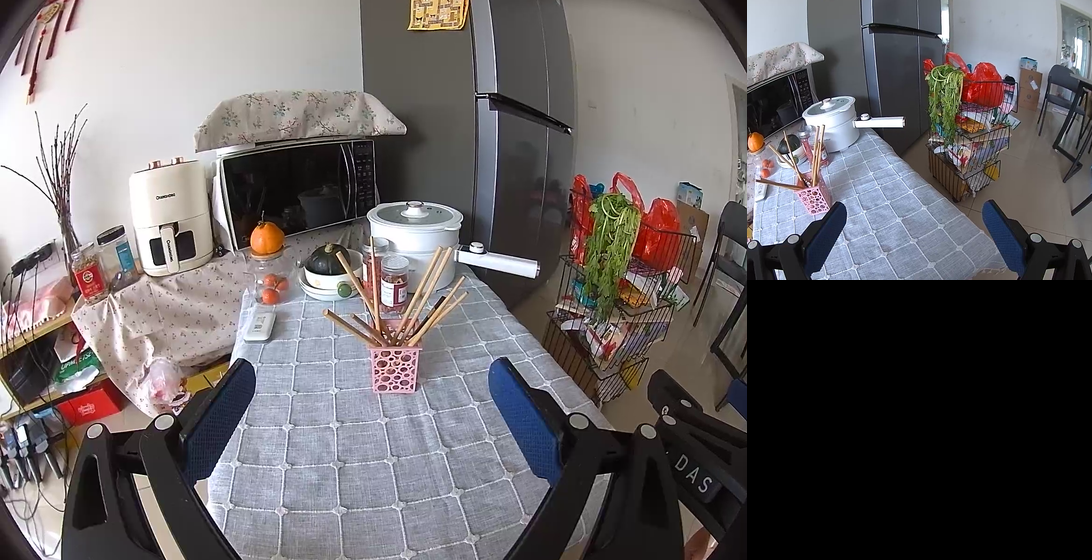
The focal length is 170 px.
The depth of the spot at (1015, 80) is 2.240 metres.
Between the spot at (935, 203) and the chopsticks at pixel (815, 150), the one closer to the camera is the chopsticks at pixel (815, 150).
Of the spot at (1036, 168) and the spot at (821, 134), the one in front from the camera's view is the spot at (821, 134).
